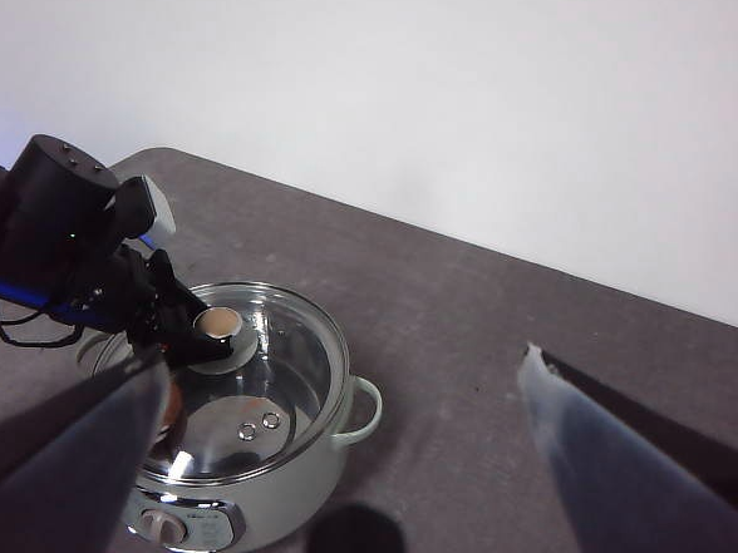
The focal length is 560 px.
What is the depth value of the pot at (299,477)? Use a full sentence. The pot at (299,477) appears at a camera distance of 477 millimetres.
Q: lateral offset of the pot at (299,477) from the end effector's fingertips. Use a full sentence. Centering the tool tip on the pot at (299,477) calls for a sideways translation of 39 millimetres to the left.
